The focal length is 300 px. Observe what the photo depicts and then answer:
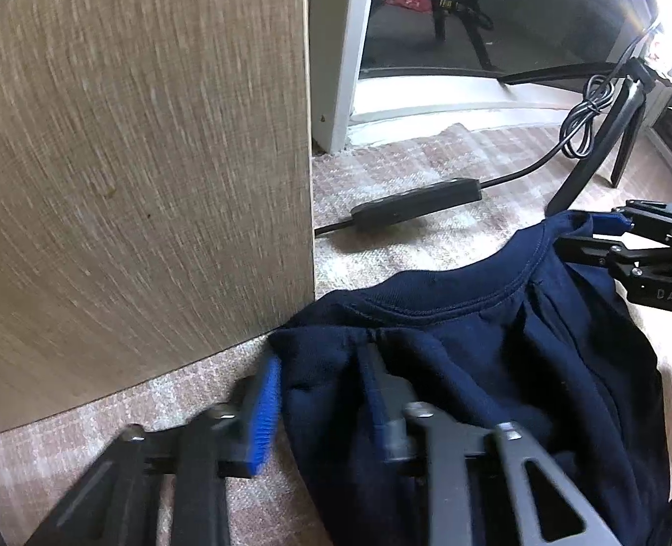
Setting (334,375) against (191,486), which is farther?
(334,375)

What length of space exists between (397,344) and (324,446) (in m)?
0.057

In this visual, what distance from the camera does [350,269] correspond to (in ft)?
0.572

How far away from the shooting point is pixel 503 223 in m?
0.206

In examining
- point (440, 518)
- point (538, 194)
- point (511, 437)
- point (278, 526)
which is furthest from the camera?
point (538, 194)

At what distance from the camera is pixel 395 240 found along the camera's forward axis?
18.6cm

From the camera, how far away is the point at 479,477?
0.217ft

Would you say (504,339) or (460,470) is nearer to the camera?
(460,470)

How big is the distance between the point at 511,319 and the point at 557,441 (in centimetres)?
8.4

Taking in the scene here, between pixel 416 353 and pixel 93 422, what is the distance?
0.614ft

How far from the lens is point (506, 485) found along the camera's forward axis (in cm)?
5.2

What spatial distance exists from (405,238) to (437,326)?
0.212ft

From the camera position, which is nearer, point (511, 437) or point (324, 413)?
point (511, 437)

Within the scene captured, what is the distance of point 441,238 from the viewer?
19.0 cm

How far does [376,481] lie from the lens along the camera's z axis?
0.364 ft

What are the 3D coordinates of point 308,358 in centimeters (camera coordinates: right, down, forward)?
(-1.2, 3.7, 12.9)

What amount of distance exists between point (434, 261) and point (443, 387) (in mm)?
86

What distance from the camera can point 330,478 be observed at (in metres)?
0.116

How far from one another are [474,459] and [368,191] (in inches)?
6.65

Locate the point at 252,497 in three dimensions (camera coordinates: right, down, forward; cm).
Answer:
(-4.4, 12.4, 12.8)

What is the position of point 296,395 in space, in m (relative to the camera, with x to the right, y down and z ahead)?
(-0.017, 0.054, 0.125)

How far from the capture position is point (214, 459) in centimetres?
6.2

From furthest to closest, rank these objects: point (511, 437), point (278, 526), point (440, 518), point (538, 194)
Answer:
point (538, 194) → point (278, 526) → point (511, 437) → point (440, 518)
